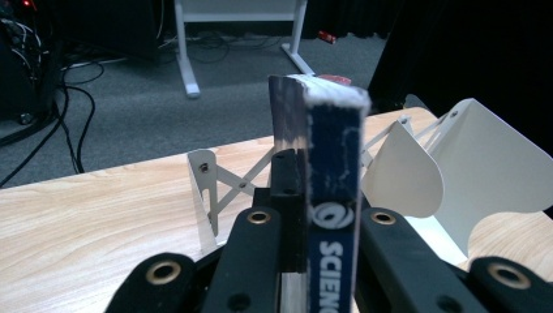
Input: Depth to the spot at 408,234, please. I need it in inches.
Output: 2.7 inches
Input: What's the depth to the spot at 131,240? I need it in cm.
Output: 33.8 centimeters
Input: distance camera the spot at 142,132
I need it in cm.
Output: 130.1 centimeters
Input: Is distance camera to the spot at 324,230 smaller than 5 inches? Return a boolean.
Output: True
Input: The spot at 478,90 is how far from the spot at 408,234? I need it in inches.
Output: 53.7 inches
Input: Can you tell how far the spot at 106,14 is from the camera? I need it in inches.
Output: 53.3 inches
